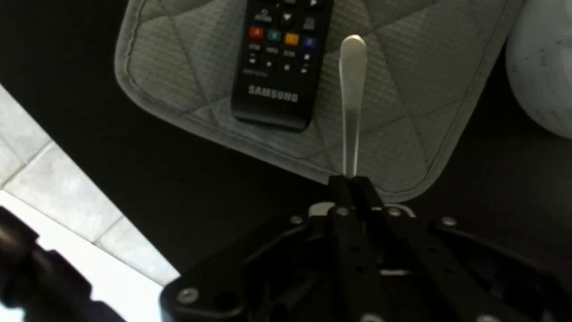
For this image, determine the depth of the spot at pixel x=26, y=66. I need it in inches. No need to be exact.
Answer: Around 8 in
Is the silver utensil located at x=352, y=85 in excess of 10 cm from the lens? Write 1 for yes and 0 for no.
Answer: 1
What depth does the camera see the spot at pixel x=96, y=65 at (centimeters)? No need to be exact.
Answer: Around 20 cm
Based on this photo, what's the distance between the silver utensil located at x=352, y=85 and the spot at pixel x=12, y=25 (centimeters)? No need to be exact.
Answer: Around 21 cm
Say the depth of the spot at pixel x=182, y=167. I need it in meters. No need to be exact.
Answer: Around 0.21 m
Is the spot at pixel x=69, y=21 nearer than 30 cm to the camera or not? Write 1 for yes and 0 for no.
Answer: 1
